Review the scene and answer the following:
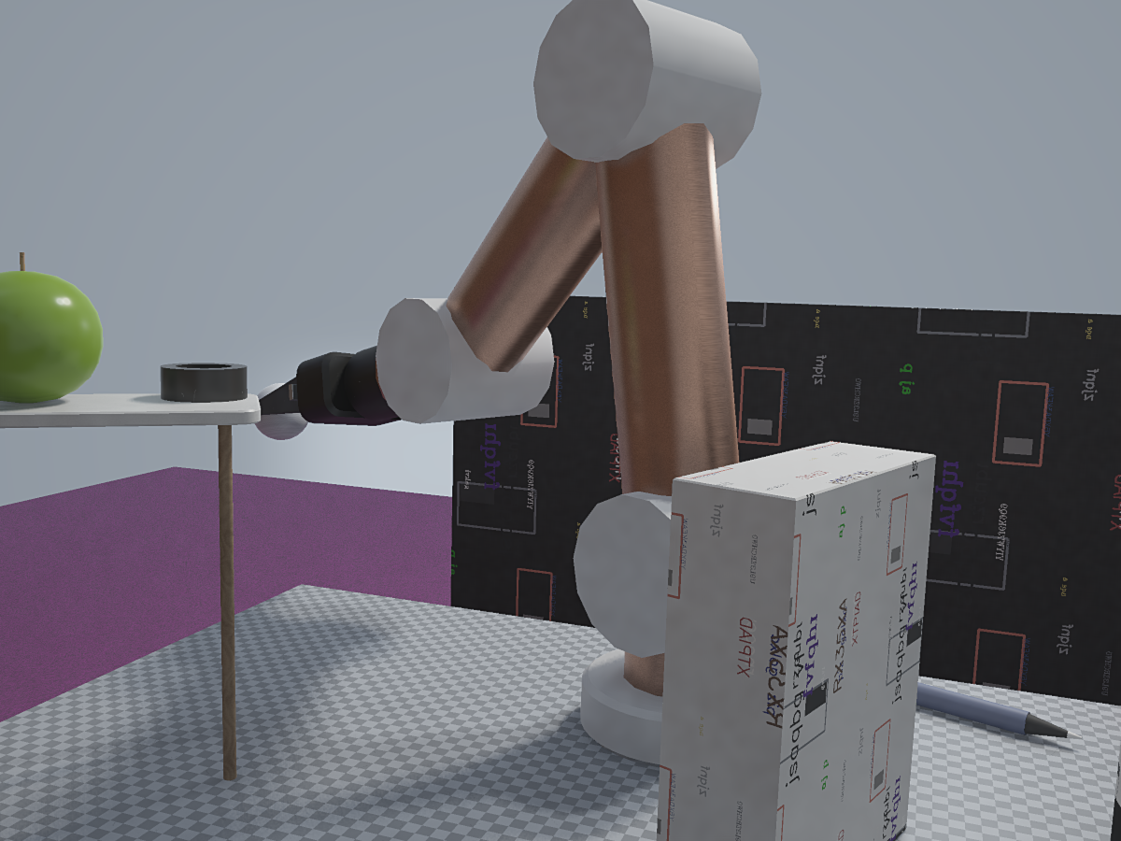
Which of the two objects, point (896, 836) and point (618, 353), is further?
point (618, 353)

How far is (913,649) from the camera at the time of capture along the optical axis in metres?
0.534

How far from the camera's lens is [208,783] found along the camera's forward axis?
58.6 cm

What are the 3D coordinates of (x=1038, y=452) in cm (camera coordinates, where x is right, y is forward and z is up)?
(49.3, 105.4, -3.3)

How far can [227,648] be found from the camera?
579mm

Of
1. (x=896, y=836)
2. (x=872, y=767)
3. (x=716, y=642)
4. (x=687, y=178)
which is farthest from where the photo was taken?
(x=687, y=178)

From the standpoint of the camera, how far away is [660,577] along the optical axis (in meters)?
0.609

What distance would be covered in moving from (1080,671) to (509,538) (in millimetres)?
651

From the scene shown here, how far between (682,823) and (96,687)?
1.509 feet

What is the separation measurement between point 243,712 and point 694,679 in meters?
0.368

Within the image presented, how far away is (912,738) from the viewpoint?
549 millimetres

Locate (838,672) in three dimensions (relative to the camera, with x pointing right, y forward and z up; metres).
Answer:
(0.125, 0.460, -0.113)

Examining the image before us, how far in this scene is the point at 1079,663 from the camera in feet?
3.491

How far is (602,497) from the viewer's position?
1224mm

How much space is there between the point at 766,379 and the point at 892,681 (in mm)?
653

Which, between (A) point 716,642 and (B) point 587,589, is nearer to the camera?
(A) point 716,642

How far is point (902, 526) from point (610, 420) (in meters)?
0.717

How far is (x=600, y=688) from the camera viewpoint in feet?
2.136

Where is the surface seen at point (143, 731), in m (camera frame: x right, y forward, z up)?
(-0.265, 0.650, -0.198)

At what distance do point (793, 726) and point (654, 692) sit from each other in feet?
0.727

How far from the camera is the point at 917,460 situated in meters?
0.511

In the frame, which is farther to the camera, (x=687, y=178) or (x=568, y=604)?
(x=568, y=604)

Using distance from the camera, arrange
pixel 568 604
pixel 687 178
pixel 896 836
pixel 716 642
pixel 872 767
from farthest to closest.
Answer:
pixel 568 604
pixel 687 178
pixel 896 836
pixel 872 767
pixel 716 642
